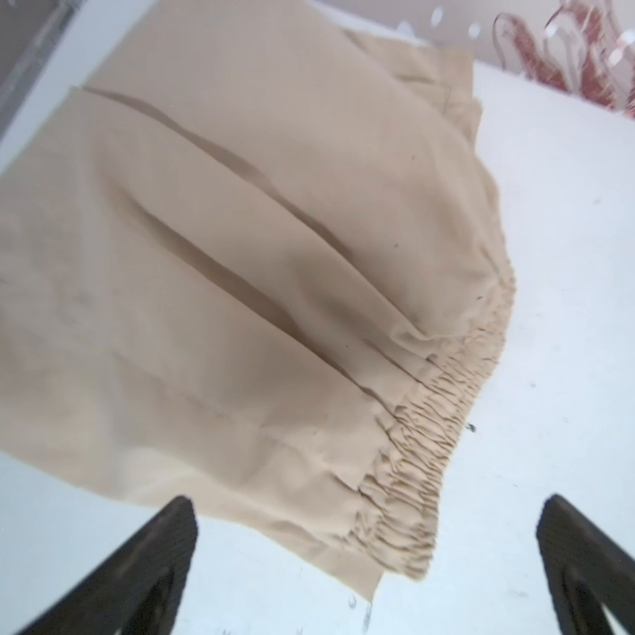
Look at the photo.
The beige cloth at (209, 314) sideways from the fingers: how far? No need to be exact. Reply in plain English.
The side offset from the fingertips to the beige cloth works out to 6 cm left.
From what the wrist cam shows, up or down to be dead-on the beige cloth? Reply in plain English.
Seen from the hand camera, aiming at the beige cloth calls for a shift up.
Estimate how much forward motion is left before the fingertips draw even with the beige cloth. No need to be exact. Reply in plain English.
Ignoring sideways offset, the beige cloth is ahead of the fingertips along the gripper's axis by 7 cm.
